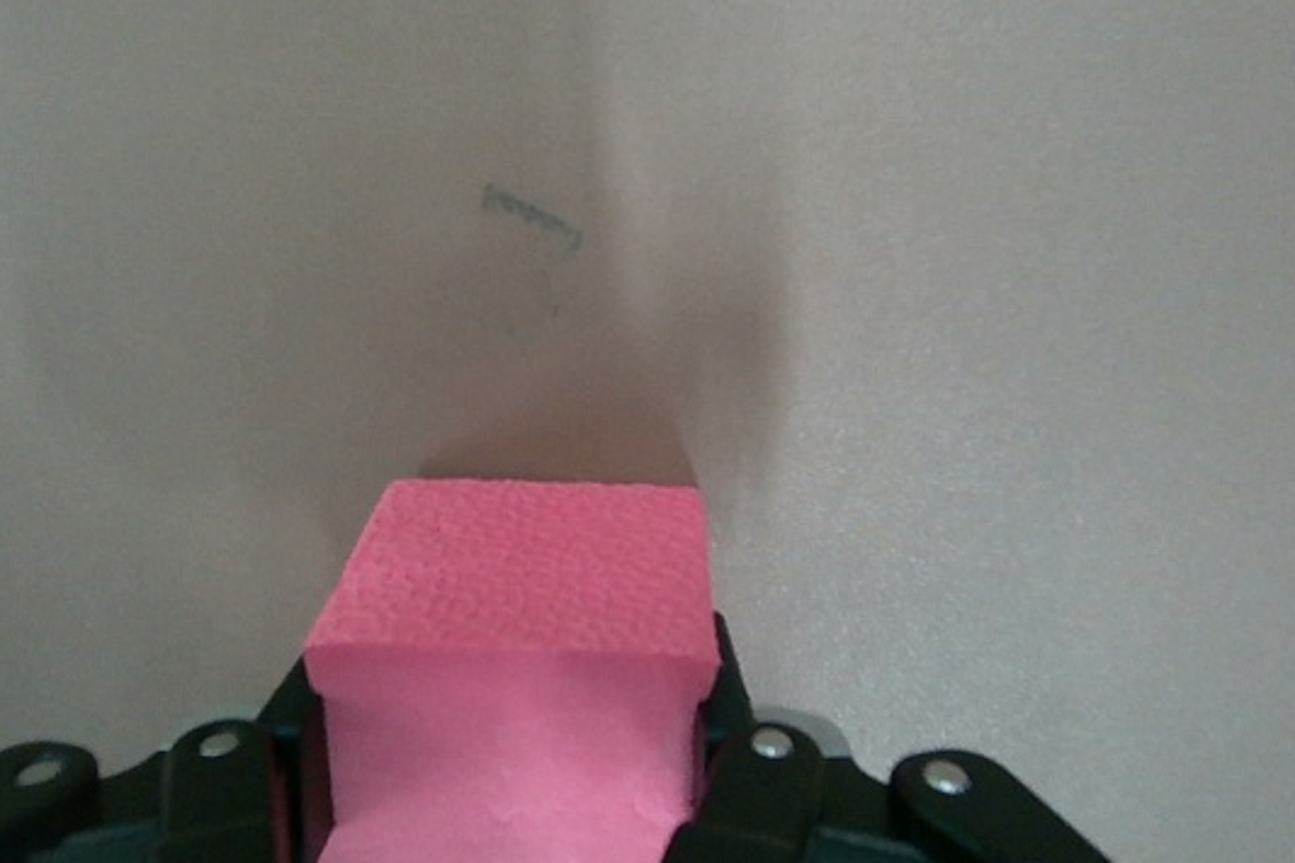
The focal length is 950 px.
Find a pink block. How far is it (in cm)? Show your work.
Pixel: (513, 642)
Opposite edges: (324, 696), (703, 696)
Apparent span = 703 − 324 = 379 px
Actual span ≈ 5.1 cm
Distance from the camera = focal length × actual span / apparent span = 950 × 5.1 / 379 = 12.8 cm
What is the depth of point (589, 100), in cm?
16.8
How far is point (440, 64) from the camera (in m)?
0.169
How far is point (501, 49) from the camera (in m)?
0.168
